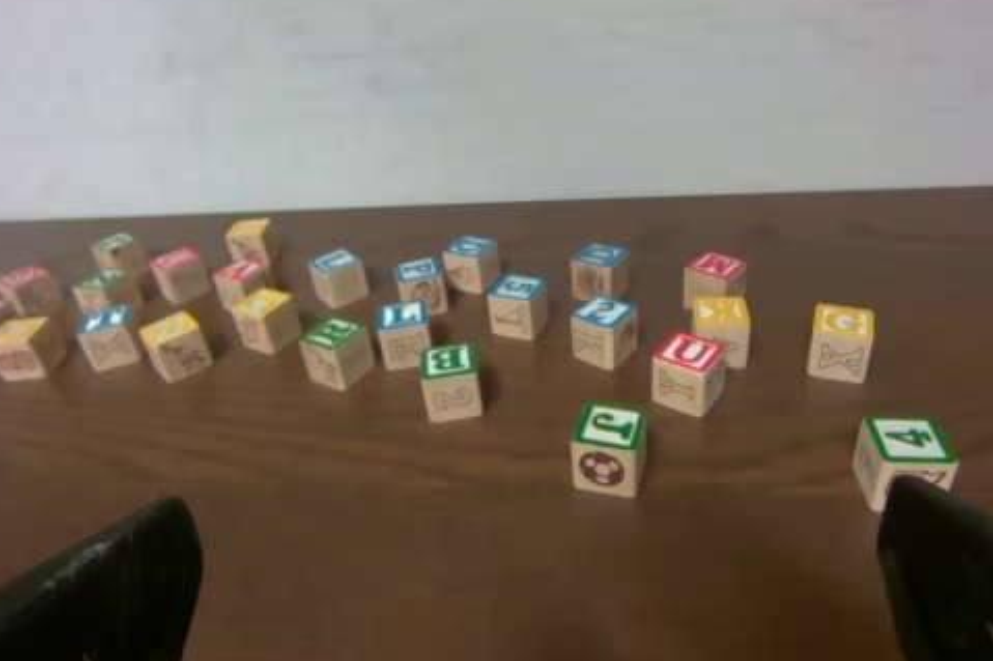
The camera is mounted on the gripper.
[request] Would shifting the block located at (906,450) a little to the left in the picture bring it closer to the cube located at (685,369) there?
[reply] yes
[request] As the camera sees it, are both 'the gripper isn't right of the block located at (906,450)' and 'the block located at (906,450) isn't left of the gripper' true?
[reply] yes
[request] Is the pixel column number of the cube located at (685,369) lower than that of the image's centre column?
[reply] no
